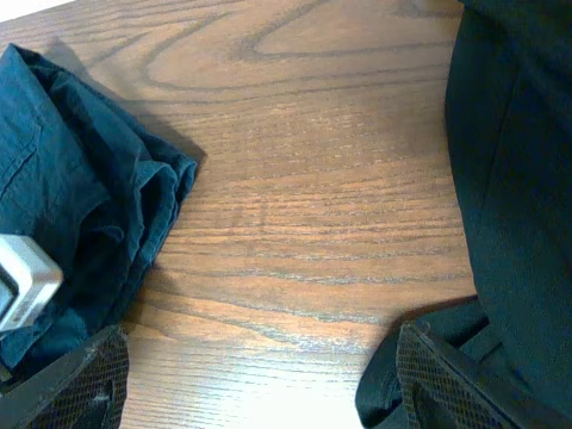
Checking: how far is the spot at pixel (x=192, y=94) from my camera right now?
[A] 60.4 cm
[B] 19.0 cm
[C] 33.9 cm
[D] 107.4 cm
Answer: C
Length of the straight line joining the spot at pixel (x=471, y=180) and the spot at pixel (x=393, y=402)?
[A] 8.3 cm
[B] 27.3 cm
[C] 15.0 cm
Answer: C
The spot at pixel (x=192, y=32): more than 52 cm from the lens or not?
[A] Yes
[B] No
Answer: B
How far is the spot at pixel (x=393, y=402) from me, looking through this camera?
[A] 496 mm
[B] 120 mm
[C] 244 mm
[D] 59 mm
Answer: C
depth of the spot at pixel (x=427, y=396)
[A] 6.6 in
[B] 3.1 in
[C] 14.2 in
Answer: B
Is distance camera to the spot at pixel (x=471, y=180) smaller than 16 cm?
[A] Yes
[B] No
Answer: B
